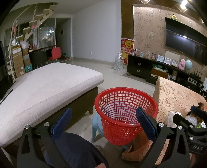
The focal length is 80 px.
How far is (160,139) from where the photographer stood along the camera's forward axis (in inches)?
1.65

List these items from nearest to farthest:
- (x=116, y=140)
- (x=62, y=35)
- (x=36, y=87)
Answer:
(x=116, y=140)
(x=36, y=87)
(x=62, y=35)

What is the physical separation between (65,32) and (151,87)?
425.7 cm

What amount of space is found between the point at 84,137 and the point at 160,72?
1.547 meters

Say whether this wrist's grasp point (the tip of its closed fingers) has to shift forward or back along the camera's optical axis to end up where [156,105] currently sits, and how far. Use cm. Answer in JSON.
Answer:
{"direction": "forward", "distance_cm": 8.5}

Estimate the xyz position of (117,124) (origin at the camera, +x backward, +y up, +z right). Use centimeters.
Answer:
(-16.4, -8.6, 3.1)

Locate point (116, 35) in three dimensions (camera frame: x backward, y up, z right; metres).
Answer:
(-1.813, 1.359, 0.363)

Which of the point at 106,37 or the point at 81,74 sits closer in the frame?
the point at 81,74

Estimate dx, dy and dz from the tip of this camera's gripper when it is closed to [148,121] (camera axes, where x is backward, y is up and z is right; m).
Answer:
(0.058, -0.004, 0.049)

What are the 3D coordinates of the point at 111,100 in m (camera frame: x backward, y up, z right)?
(-0.340, -0.062, 0.036)

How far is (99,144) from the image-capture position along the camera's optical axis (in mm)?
490

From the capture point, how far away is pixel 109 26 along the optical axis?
1792 mm

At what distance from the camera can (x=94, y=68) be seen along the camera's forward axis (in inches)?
82.06

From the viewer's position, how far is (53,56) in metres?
1.762

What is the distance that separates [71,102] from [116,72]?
4.939ft

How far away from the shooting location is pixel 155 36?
1.235 meters

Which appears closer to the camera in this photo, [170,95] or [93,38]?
[170,95]

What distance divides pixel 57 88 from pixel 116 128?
1.145 ft

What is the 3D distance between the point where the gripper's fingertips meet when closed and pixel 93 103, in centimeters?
53.0

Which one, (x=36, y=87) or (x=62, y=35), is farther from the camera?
(x=62, y=35)

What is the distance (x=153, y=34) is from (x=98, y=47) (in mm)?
1689

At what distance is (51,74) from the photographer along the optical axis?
53.4cm

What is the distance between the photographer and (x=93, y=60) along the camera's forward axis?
2.669 m

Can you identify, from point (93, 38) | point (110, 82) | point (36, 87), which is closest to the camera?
point (36, 87)

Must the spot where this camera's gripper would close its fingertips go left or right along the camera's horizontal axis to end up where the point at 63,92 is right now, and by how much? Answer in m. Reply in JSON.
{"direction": "left", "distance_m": 0.198}

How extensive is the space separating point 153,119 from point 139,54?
5.396 ft

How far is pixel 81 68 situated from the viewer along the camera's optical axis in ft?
2.039
